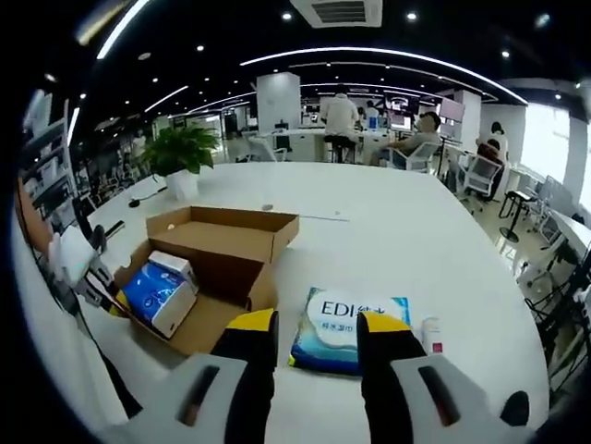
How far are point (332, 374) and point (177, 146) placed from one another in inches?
32.59

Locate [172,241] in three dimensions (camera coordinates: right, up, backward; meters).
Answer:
(-0.252, -0.028, -0.291)

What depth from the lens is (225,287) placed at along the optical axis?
0.291 metres

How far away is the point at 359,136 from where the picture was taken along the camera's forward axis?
265.5cm

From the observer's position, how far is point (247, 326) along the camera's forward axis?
89 mm

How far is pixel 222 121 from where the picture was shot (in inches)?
192.29

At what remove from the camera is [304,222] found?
0.506 m

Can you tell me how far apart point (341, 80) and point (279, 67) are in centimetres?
184.8

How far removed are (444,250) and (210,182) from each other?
994 mm

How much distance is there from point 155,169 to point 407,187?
104.5 centimetres

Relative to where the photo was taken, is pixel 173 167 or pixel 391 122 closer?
pixel 173 167

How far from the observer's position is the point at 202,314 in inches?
10.33

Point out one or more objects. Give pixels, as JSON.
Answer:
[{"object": "wipes pack", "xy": [352, 333]}]

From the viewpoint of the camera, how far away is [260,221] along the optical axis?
40.1 cm

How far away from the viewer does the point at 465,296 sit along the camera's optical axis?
26.2 centimetres

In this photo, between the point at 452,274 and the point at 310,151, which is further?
the point at 310,151

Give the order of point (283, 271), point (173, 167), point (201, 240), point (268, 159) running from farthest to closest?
1. point (268, 159)
2. point (173, 167)
3. point (283, 271)
4. point (201, 240)

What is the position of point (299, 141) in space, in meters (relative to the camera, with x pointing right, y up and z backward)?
(-0.182, 1.419, -3.072)
